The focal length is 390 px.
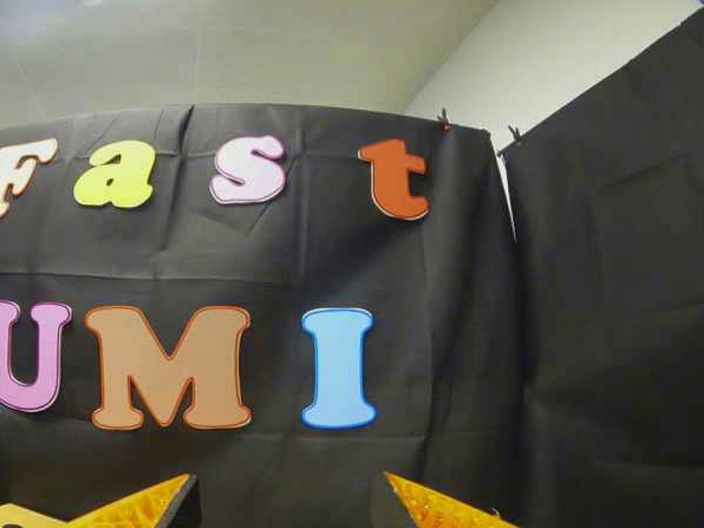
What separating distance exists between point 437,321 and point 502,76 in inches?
49.42

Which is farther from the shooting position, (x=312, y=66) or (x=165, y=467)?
(x=312, y=66)

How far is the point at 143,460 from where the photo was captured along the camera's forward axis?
2.107 ft

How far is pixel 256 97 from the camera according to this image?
88.61 inches

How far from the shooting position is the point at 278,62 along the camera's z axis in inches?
76.76

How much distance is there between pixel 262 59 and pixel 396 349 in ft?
6.458

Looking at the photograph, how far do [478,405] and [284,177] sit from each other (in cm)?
78.2

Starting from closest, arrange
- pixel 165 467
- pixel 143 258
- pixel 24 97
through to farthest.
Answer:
pixel 165 467, pixel 143 258, pixel 24 97

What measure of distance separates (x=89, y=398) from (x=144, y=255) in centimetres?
40.1

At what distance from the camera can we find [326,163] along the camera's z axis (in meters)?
1.006

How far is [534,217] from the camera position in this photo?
986 mm

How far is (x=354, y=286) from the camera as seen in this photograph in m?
0.879

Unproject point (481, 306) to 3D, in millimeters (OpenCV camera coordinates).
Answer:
(316, 103, 905)

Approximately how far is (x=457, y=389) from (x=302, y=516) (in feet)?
1.555

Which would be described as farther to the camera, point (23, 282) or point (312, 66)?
point (312, 66)

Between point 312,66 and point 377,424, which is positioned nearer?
point 377,424

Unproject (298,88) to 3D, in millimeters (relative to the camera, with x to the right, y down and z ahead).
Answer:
(-272, -1270, 2208)

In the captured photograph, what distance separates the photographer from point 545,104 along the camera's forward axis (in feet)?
3.677

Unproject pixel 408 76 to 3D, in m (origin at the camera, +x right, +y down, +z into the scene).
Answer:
(0.386, -1.306, 2.108)

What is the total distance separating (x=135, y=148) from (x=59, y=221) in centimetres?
31.9

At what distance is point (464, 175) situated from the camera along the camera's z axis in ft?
3.461

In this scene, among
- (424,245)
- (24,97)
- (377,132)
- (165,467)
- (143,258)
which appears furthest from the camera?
(24,97)

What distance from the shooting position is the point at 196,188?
0.930 m
